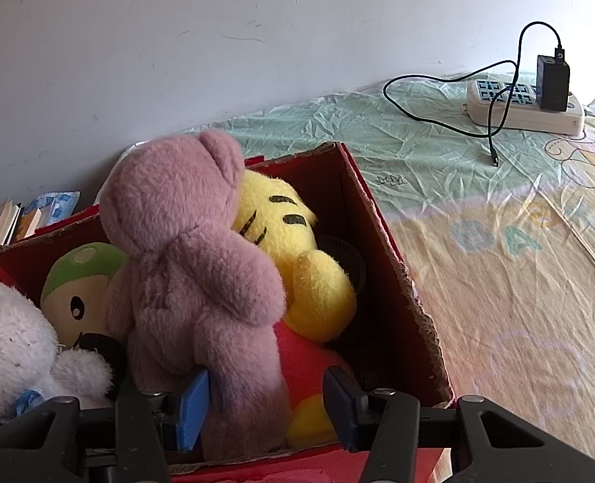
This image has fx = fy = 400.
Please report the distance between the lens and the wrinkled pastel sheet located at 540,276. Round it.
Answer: about 30cm
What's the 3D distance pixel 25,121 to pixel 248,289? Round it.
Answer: about 68cm
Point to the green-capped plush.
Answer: 78,298
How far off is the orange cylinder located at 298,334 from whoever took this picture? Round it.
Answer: no orange cylinder in view
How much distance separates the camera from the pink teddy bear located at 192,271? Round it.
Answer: about 15cm
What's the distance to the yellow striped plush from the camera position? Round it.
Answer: about 18cm
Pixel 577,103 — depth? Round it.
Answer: about 43cm
